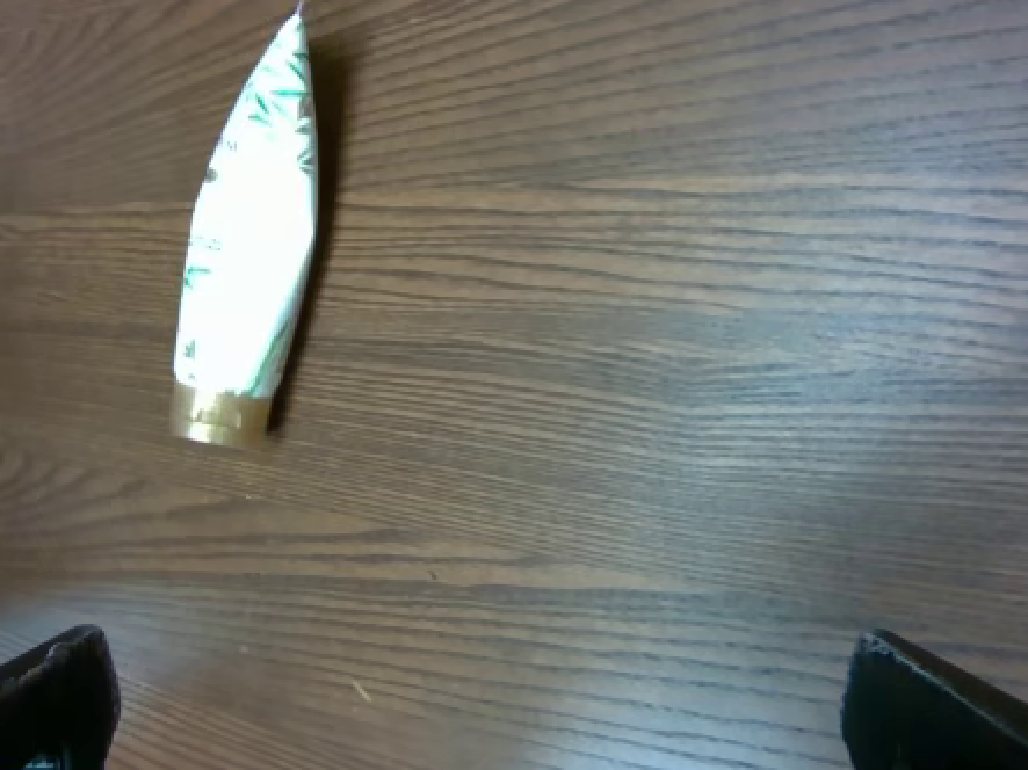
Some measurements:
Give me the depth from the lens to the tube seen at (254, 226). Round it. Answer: That's 36 centimeters.
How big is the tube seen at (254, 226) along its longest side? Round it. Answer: About 20 centimeters, I think.
